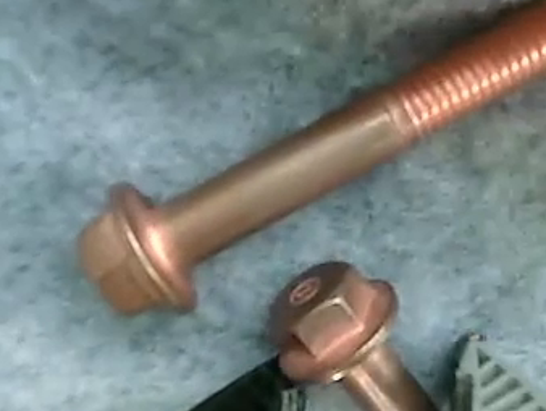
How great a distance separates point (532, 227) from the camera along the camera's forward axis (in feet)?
0.366

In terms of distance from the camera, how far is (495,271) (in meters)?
0.113

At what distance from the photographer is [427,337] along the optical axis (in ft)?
0.381

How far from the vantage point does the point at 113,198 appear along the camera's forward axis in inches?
4.02

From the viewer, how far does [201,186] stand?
103 millimetres

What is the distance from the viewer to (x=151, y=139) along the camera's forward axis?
108 millimetres

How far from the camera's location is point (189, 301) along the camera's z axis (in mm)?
103

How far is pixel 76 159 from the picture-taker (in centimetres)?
10.8

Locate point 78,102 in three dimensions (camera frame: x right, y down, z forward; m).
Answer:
(-0.027, -0.014, 0.106)

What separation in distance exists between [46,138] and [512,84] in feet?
0.217

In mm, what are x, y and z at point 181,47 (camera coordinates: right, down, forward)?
(-12, -22, 104)

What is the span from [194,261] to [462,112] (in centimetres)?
4.3

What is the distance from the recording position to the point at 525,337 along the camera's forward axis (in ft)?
0.382

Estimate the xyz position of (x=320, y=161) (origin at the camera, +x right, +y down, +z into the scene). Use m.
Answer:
(0.007, -0.006, 0.101)

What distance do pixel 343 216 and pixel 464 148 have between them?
2.1 cm

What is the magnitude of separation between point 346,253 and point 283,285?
1.1 cm

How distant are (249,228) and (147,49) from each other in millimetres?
28
